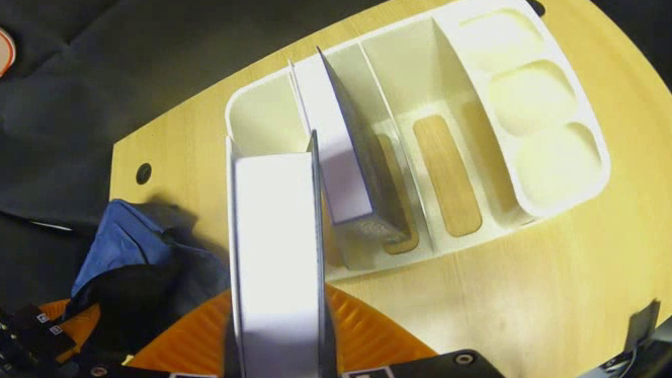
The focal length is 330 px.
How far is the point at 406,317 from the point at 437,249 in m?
0.102

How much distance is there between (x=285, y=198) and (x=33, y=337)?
1.234 ft

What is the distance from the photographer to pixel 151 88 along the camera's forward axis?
1.740 ft

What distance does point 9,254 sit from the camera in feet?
1.751

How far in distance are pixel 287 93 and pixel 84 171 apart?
2.366 ft

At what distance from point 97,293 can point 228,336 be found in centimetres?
33.9

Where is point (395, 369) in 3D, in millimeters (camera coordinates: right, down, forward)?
(19, 56, 77)

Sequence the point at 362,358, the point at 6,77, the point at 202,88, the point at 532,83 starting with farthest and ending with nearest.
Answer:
the point at 202,88 > the point at 6,77 > the point at 532,83 > the point at 362,358

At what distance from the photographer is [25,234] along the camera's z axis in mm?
558

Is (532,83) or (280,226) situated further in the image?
(532,83)

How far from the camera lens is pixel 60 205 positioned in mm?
676

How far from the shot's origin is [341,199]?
21.1 centimetres

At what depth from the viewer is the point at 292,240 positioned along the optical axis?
4.42 inches

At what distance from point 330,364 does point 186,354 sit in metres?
0.045

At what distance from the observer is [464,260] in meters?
0.367

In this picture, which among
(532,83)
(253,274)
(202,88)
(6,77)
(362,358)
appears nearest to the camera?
(362,358)

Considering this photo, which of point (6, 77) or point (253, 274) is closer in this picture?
point (253, 274)

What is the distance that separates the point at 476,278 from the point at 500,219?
82mm

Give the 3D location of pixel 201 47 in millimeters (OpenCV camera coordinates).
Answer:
(-217, -268, 462)

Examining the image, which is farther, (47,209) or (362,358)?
(47,209)

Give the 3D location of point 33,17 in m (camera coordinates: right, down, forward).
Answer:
(-0.385, -0.248, 0.226)

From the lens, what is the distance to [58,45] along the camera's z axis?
0.305 metres

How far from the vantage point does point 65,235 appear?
690 millimetres
